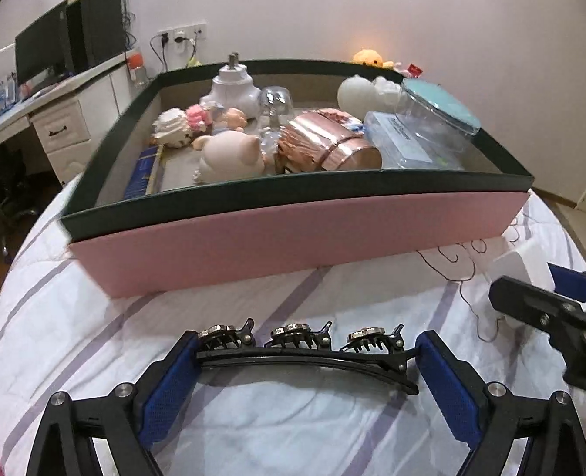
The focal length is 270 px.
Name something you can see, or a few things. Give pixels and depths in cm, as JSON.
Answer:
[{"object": "pink box", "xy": [297, 237], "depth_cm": 12.0}, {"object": "black hair clip", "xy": [306, 350], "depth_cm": 9.7}, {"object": "copper tin", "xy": [332, 143], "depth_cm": 14.1}]

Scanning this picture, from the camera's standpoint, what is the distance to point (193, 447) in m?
0.08

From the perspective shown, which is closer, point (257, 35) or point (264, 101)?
point (264, 101)

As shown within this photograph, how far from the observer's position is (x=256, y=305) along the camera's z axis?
12.5cm

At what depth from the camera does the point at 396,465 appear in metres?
0.07

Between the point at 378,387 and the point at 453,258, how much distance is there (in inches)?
3.93

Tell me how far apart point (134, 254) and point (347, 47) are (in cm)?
135.4

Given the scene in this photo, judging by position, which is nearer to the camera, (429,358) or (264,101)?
(429,358)

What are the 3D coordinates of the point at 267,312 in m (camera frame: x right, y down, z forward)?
(-0.012, 0.035, 0.123)

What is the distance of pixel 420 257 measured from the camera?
0.15 meters

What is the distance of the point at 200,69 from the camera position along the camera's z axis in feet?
0.78

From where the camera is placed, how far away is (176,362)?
0.08 metres

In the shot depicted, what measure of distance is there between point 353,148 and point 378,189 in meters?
0.04

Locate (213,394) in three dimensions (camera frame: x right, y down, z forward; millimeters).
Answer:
(-34, 64, 94)

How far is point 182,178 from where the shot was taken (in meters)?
0.18

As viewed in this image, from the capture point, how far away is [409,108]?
0.17 metres

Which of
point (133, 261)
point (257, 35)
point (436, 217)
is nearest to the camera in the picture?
point (133, 261)

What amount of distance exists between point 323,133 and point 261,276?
8.9cm
